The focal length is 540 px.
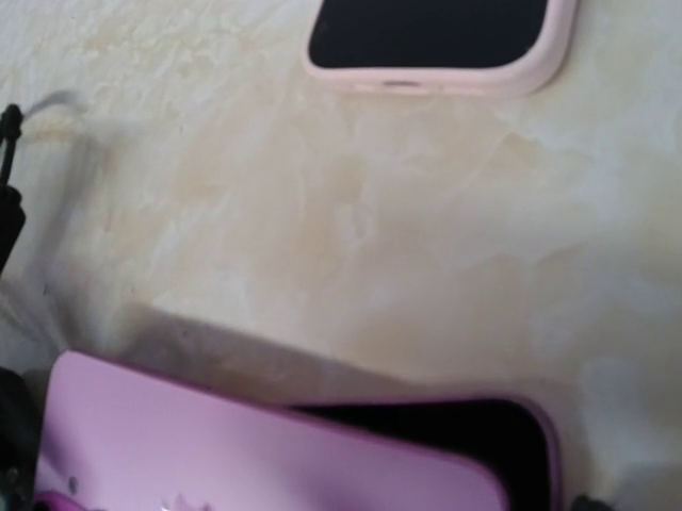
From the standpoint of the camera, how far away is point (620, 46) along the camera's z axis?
112 millimetres

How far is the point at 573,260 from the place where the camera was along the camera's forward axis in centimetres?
10.9

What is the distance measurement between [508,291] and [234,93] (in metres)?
0.120

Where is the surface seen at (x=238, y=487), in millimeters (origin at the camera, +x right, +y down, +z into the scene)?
(-24, 56, 124)

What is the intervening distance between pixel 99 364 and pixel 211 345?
3.7 cm

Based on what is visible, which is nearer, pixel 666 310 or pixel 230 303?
pixel 666 310

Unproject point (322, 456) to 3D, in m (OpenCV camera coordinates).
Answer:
(-0.003, 0.043, 0.113)

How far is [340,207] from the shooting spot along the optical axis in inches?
5.80

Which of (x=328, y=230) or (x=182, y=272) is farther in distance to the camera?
(x=182, y=272)

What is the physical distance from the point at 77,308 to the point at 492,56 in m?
0.187

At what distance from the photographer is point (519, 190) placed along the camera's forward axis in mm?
119

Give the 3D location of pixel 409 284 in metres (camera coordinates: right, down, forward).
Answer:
(0.018, 0.007, 0.130)

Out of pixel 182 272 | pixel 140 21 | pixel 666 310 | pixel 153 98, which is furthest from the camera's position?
pixel 140 21

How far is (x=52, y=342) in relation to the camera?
0.728 ft

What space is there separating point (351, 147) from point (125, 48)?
15.8 cm

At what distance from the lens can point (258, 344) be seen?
153 millimetres

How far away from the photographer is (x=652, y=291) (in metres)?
0.099

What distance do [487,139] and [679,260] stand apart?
0.171 ft

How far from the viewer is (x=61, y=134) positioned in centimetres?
26.3

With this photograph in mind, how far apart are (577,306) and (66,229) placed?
21.7 cm

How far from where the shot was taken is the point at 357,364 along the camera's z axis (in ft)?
0.439

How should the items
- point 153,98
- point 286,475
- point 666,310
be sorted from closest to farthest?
point 666,310, point 286,475, point 153,98

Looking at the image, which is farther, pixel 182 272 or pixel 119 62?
pixel 119 62
